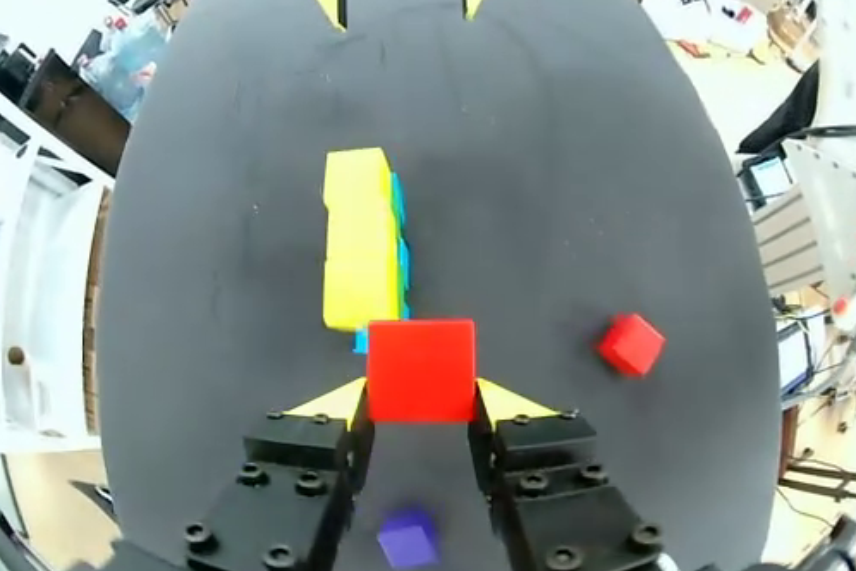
> Depth relative to the camera, the red cube near (421,360) vs the small purple cube near (406,539): closer or farther?
Closer.
> At a 14 millimetres opening, is the red cube near (421,360) narrow enough for the gripper fingers? Answer yes or no.
No.
> relative to the red cube near (421,360), is the small purple cube near (406,539) down or up in the photo
Down.
